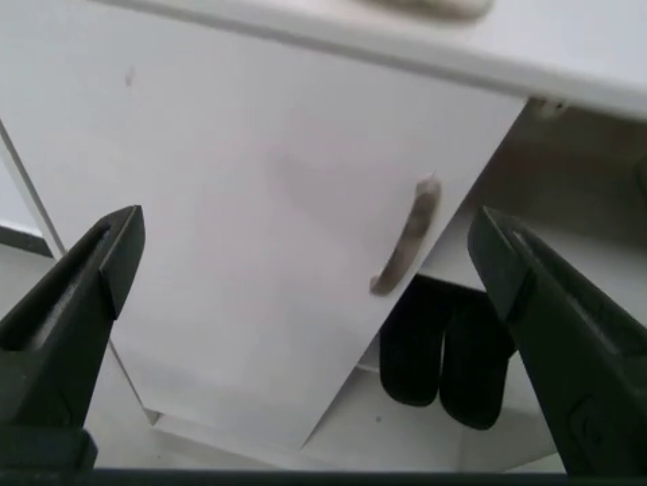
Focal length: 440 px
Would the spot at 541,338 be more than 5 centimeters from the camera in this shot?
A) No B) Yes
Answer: B
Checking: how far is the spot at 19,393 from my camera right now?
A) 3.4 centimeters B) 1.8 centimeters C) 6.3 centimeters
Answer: C
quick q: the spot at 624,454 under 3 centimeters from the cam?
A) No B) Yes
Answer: A
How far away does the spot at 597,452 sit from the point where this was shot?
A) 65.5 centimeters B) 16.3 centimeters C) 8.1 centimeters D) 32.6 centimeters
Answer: C
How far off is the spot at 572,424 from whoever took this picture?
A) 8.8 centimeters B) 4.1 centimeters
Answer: A
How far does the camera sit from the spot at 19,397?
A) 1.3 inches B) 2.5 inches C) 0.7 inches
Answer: B
